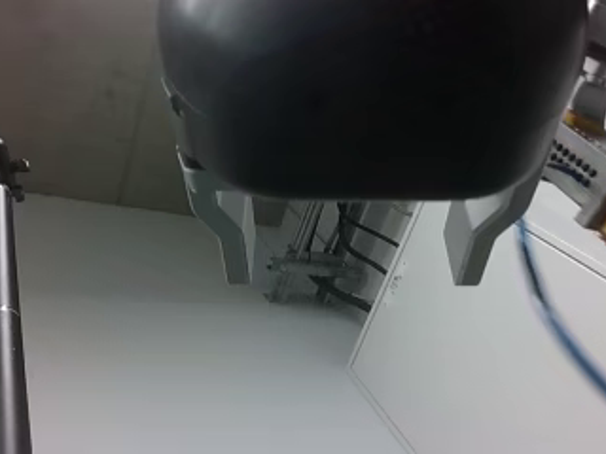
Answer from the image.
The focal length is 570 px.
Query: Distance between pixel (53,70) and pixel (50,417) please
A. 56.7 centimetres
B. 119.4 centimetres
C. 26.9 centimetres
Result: B
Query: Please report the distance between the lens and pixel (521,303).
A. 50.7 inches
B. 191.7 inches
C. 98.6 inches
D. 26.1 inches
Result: A
